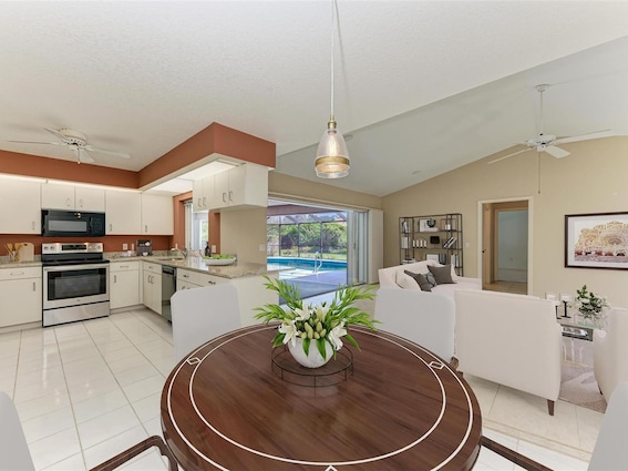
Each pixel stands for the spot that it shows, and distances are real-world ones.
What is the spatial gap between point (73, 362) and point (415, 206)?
7481 millimetres

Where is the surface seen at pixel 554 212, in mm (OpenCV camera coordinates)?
(4810, -470, 5826)

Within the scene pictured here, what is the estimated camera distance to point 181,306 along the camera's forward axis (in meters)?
1.72

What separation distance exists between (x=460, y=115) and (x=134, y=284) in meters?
5.80

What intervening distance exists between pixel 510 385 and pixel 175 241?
533 cm

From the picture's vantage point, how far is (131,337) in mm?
3410

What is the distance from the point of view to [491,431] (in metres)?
1.89

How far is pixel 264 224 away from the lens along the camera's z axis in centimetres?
454

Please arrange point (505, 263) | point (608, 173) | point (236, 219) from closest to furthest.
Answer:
point (236, 219), point (608, 173), point (505, 263)

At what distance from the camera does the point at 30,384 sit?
2.31m

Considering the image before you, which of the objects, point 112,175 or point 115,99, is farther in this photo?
point 112,175

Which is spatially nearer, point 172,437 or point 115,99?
point 172,437

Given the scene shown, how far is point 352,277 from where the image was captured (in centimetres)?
767

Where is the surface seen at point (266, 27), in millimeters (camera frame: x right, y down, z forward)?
(-282, -1213, 1612)

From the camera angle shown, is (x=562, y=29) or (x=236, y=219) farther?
(x=236, y=219)

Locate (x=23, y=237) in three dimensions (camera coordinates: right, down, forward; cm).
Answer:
(-427, 3, 391)

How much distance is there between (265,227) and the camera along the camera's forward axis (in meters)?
4.57

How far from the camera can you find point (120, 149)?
3.56 m

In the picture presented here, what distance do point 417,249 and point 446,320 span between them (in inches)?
246

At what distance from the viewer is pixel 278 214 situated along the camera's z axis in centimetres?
1032

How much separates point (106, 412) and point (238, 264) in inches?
93.0

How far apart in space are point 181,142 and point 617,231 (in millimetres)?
7376

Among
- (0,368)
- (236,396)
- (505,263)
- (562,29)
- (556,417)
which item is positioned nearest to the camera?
(236,396)
